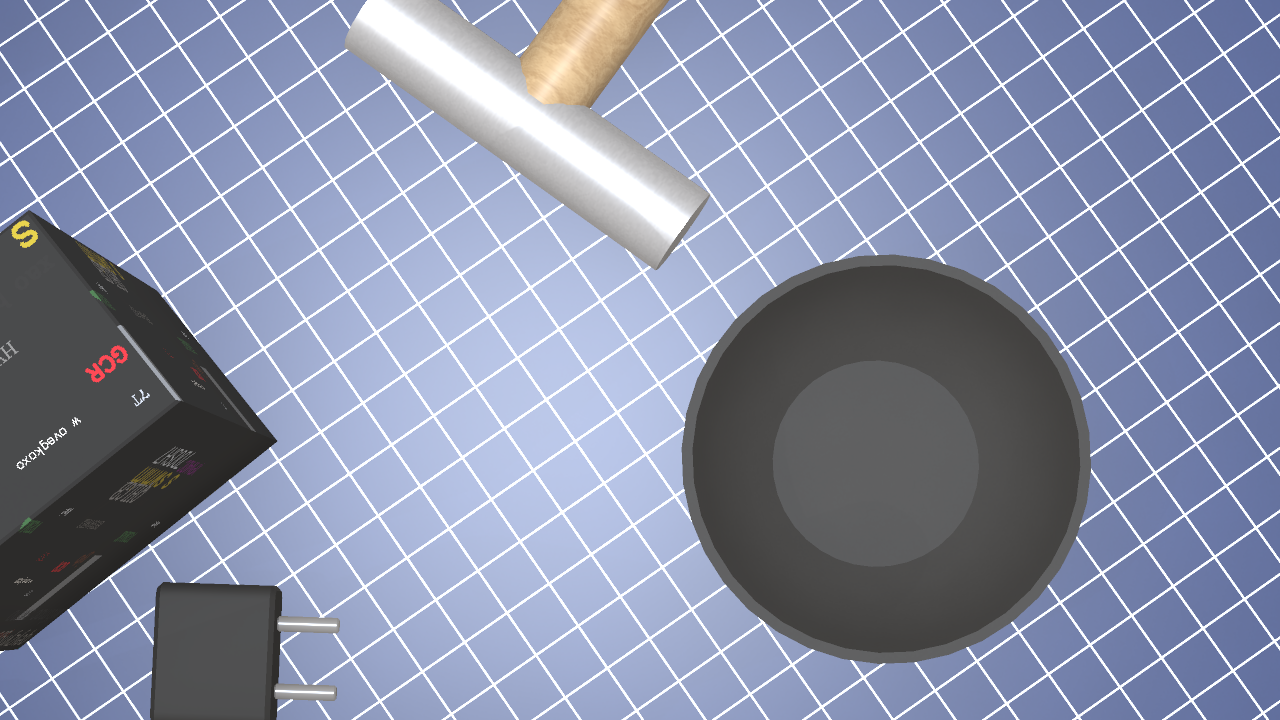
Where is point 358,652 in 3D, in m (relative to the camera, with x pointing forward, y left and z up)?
(0.760, 0.081, -0.084)

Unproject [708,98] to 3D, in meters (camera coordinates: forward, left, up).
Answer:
(0.774, -0.020, 0.076)

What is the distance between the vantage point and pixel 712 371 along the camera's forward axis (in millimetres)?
731

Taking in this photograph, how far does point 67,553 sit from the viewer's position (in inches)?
26.51

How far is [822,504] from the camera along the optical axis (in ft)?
2.492

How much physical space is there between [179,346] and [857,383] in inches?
7.67

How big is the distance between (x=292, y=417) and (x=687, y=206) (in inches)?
5.11

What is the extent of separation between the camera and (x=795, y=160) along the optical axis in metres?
0.772

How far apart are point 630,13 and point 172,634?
0.217m

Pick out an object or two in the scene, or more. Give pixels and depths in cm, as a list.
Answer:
- bowl (886,459): 76.1 cm

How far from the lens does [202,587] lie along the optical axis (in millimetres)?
745

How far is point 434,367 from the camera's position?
767 mm

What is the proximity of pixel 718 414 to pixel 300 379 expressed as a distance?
0.123 meters

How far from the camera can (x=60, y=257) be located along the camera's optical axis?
60.3 centimetres

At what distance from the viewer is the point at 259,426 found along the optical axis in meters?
0.744
